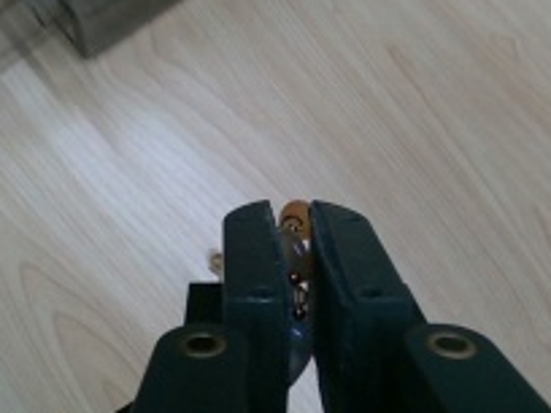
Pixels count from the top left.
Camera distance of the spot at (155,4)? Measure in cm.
29.9 centimetres.
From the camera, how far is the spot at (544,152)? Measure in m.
0.326 metres.
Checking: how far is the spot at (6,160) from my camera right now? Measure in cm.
27.9 centimetres.
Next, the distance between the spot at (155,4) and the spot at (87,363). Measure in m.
0.181 metres.
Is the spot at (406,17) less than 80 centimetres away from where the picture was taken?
Yep.
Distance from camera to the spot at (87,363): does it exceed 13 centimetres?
Yep.
